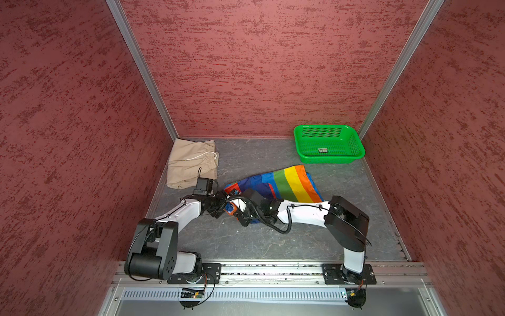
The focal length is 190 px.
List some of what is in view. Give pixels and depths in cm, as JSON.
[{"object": "green plastic basket", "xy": [339, 144], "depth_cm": 121.2}]
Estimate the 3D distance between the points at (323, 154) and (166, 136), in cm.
96.7
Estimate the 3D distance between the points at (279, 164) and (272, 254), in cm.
48.5
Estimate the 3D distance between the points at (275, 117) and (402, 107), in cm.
62.7
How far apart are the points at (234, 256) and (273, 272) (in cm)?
17.5
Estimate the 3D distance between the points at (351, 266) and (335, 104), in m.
0.802
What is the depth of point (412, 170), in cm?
84.2
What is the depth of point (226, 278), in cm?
74.3
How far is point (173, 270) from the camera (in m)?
0.463
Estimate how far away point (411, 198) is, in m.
0.843
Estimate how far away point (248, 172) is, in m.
1.075
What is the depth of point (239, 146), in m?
1.201
